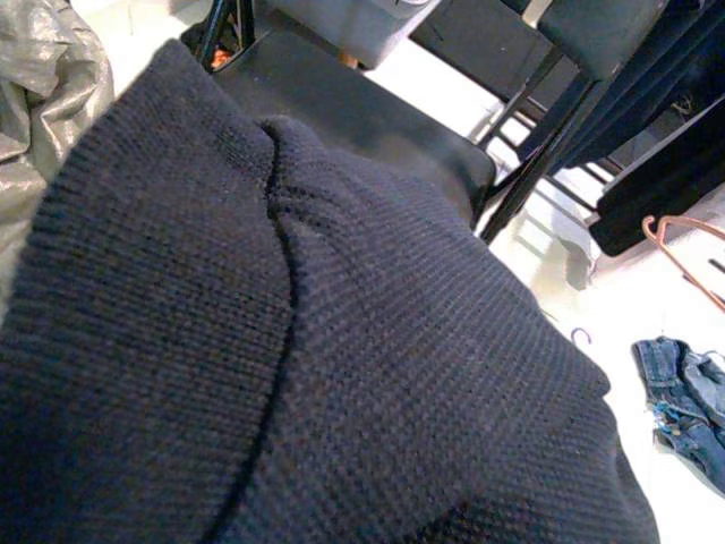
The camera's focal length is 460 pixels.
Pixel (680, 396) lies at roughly 1201 mm from the camera.
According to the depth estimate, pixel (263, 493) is 64 mm from the camera.
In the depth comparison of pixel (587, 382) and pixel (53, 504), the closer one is pixel (53, 504).
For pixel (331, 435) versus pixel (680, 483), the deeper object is pixel (680, 483).
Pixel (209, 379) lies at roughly 65 mm from the camera.
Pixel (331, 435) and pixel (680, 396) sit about 1425 mm from each other.
